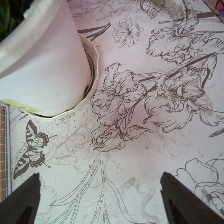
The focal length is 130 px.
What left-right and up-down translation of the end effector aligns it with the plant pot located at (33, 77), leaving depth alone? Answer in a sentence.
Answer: Aligning the claw with the plant pot located at (33, 77) in the gripper's frame takes 64 mm to the left and 60 mm up.
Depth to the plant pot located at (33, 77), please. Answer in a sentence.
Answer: In camera coordinates, the plant pot located at (33, 77) has a depth of 118 mm.
